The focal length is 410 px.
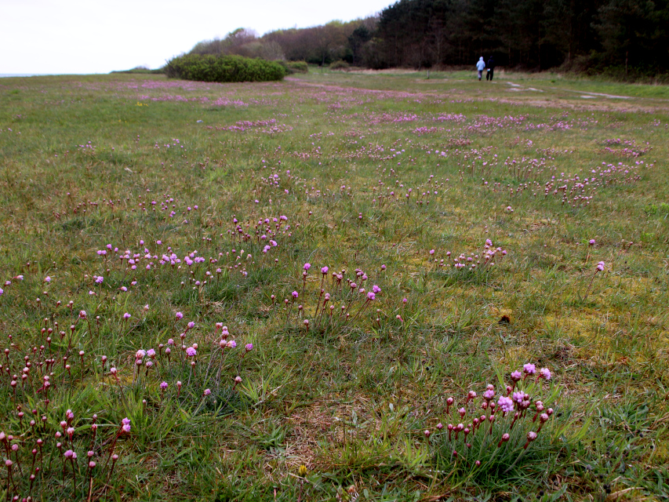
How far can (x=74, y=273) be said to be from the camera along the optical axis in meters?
3.93

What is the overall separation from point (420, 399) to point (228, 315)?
167 centimetres

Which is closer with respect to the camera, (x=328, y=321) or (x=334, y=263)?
(x=328, y=321)

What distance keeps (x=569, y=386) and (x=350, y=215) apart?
354 cm

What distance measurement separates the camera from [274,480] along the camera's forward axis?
2.03 meters

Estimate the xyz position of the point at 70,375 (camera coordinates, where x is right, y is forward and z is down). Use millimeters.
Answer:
(-1682, 2588, 793)

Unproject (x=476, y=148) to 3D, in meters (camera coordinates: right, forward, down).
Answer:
(3.57, 10.31, -2.58)

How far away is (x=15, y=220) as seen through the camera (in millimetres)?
5114

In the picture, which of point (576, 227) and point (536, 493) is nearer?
point (536, 493)

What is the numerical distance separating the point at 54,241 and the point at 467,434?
4.69 metres

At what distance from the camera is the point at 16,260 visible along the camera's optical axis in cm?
403

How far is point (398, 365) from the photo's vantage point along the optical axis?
283 cm

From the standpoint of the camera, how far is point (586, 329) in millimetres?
3287

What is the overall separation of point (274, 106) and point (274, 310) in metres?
17.1

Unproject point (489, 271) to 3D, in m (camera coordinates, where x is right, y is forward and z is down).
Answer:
(1.56, 4.15, 0.21)

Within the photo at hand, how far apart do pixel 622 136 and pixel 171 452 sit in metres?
14.0

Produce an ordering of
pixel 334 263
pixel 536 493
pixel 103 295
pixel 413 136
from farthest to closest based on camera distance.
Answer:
pixel 413 136
pixel 334 263
pixel 103 295
pixel 536 493

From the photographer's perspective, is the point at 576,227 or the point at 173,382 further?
the point at 576,227

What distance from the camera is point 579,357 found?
2970 mm

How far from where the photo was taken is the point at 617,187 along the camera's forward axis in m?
7.10

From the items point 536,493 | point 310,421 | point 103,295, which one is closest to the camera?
point 536,493

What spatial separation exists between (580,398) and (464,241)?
263 centimetres

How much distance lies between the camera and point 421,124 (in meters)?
14.1
